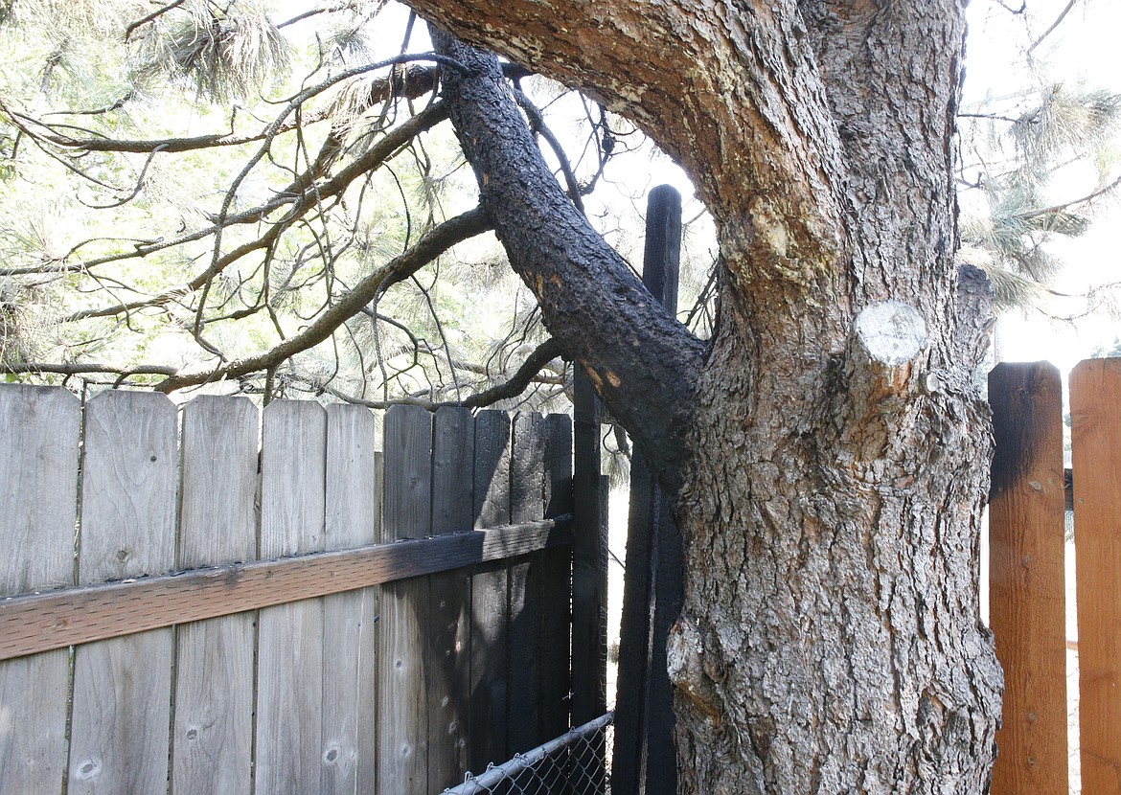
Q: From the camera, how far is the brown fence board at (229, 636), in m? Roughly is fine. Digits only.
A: 1.26
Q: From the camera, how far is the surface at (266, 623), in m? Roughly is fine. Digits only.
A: 1.31
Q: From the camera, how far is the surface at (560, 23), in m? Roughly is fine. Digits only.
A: 0.90
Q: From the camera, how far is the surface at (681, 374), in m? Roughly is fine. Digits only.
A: 1.24
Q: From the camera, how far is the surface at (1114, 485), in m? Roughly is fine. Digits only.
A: 1.25
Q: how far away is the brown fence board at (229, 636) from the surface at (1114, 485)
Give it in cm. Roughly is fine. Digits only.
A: 142
